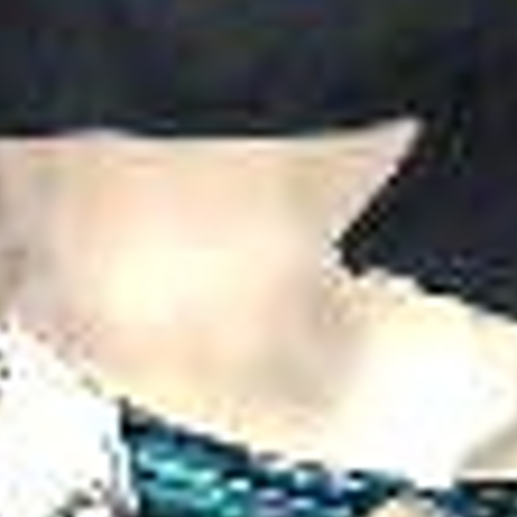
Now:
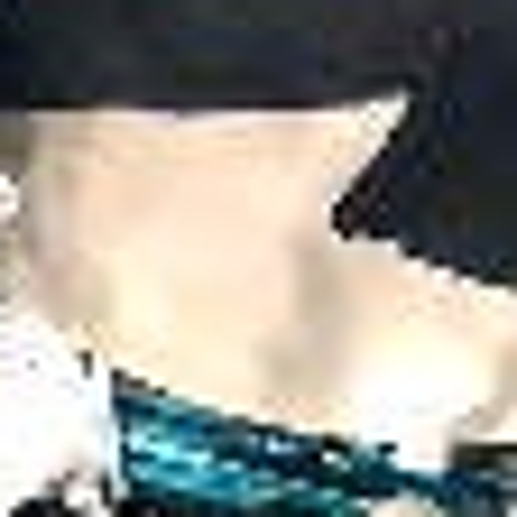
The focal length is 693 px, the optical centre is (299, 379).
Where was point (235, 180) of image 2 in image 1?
[233, 211]
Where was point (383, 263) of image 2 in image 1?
[395, 299]
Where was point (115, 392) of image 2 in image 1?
[121, 417]
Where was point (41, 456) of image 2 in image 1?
[49, 486]
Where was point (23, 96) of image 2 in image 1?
[2, 123]
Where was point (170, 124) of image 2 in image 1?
[161, 153]
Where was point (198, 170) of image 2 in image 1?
[193, 201]
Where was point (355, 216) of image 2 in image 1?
[363, 251]
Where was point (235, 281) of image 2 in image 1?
[237, 319]
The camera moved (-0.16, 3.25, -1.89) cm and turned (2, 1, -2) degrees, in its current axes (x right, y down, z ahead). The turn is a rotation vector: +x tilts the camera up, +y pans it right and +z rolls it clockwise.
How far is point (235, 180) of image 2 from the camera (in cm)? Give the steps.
Same point in image 1: (233, 211)
Lens distortion: too large to triangulate
Estimated depth ≈ 36.4 cm
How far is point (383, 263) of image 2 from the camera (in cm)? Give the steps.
Same point in image 1: (395, 299)
Lens distortion: small
With the camera's turn undone = (395, 299) rotated by (-2, -1, 2) degrees = (385, 327)
Parallax in y = 327 − 263 = 64 px
Pixels from centre = 327 − 379 = -52 px
Depth = (focal length × move down − pixels from centre × move ahead) / parallax = (693 × 3.25 − (-52) × (-1.89)) / 64 = (2252.25 − 98.28) / 64 = 2153.97 / 64 = 33.7 cm
